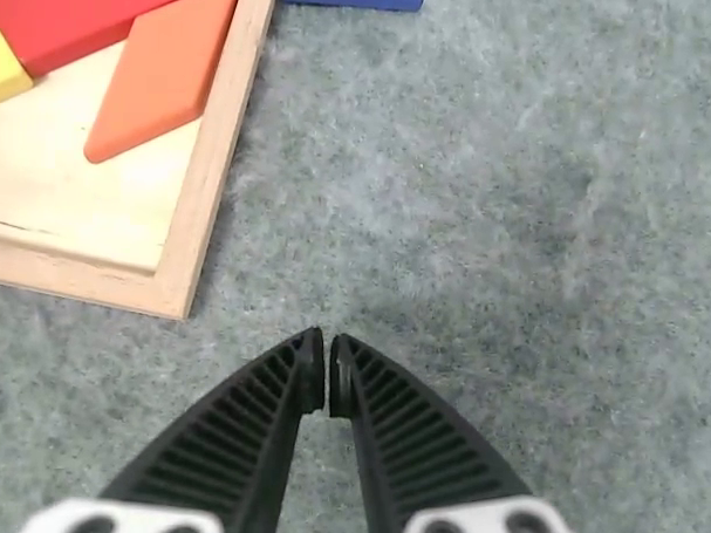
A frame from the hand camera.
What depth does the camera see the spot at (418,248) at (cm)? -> 17.1
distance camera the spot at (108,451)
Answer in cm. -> 14.8
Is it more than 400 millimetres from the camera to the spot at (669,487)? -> no
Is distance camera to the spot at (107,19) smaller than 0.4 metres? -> yes
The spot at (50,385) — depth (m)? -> 0.149
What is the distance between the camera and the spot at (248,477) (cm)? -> 8.6
